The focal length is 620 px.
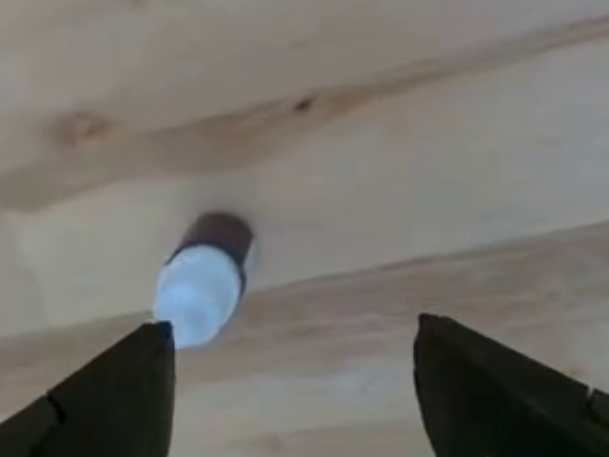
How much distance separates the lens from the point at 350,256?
0.163m

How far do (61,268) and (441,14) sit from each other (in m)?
0.120

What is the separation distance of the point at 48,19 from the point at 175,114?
0.039m

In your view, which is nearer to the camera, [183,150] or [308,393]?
[183,150]

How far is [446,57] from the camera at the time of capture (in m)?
0.144

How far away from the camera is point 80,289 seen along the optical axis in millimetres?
171

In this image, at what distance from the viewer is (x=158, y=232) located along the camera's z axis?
0.537ft

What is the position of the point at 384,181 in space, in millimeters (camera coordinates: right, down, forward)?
(19, -12, 155)

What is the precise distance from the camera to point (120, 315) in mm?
174

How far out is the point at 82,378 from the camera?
0.253ft

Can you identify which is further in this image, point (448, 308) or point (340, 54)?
point (448, 308)

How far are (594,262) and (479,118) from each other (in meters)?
0.047

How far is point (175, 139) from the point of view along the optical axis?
15.4 centimetres

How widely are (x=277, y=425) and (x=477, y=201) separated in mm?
87

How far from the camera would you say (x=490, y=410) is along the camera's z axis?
82mm

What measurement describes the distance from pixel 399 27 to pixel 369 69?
11 millimetres

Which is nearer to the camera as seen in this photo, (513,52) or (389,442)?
(513,52)

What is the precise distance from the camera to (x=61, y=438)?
62mm

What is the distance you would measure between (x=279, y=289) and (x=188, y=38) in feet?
0.227

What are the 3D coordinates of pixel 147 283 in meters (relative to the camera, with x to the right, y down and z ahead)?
(-0.044, 0.015, 0.169)

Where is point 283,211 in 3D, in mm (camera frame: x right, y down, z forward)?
(-6, -4, 160)
